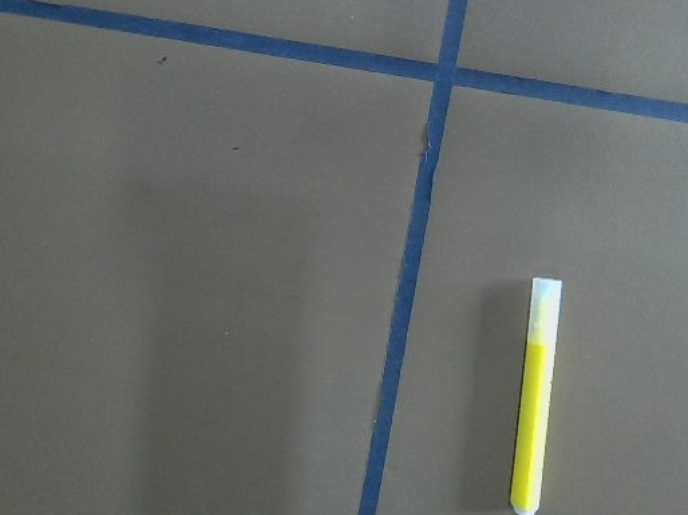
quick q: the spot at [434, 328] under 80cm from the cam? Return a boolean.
True
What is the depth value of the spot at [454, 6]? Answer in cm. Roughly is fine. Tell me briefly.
The spot at [454, 6] is at a depth of 34cm.
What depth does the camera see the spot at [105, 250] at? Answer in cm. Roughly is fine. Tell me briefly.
The camera is separated from the spot at [105, 250] by 36cm.
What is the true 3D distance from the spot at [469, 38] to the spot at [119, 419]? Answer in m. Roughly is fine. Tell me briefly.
The Euclidean distance from the spot at [469, 38] to the spot at [119, 419] measures 0.30m.
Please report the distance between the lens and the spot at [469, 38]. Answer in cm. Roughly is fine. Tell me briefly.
The camera is separated from the spot at [469, 38] by 34cm.
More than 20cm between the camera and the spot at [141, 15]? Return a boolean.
True
